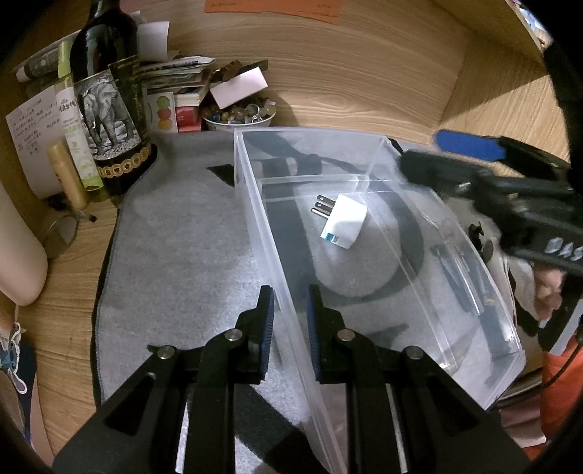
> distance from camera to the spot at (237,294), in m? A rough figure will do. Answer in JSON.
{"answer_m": 0.16}
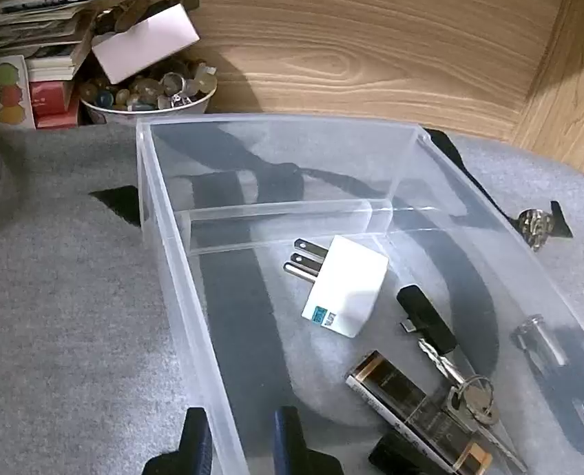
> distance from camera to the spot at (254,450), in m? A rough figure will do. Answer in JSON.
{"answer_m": 0.15}
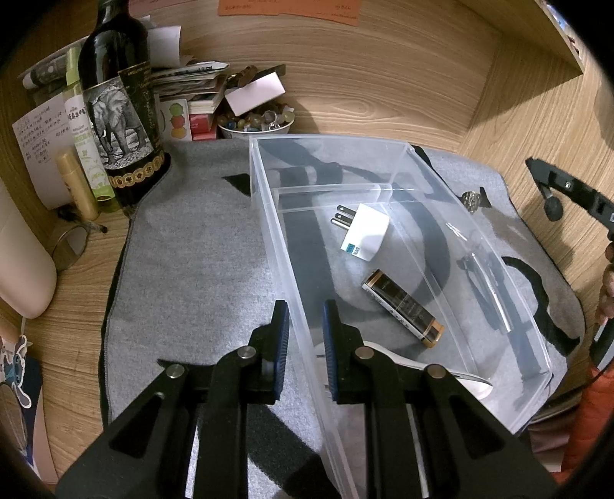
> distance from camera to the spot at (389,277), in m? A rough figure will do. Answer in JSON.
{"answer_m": 0.20}
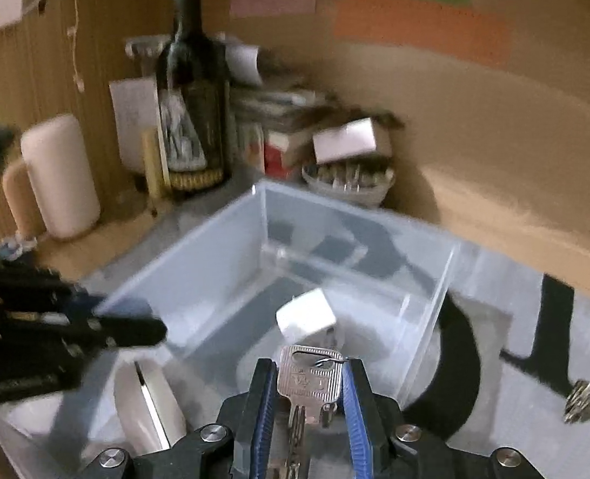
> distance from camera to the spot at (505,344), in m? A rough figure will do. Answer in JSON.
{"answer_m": 0.22}
